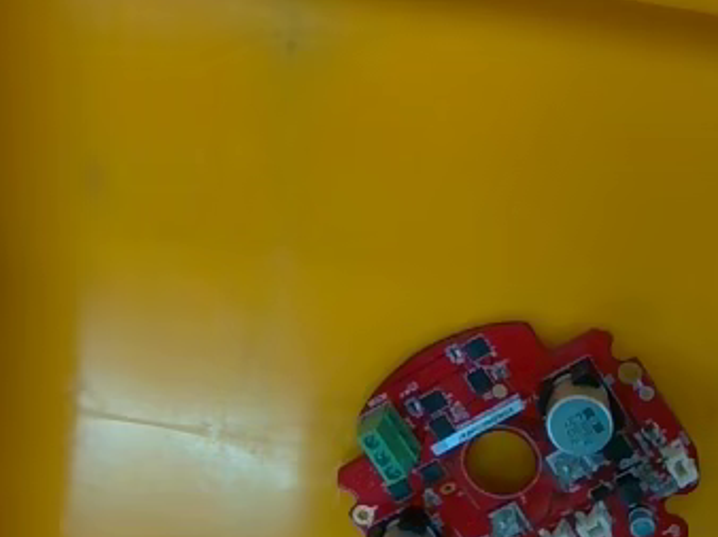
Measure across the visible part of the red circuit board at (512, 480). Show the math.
Real span ≈ 7.3 cm
Edges: (436, 533), (653, 383)
Apparent span = √((653 - 436)² + (533 - 383)²) = 264 px
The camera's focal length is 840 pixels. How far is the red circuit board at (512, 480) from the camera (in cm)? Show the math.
Distance from the camera = focal length · real span / apparent span = 840 · 7.3 / 264 = 23.2 cm
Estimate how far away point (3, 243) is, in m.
0.218
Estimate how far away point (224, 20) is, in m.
0.195
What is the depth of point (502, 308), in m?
0.216
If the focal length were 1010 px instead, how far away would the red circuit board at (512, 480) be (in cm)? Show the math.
Distance from the camera = focal length · real span / apparent span = 1010 · 7.3 / 264 = 27.9 cm
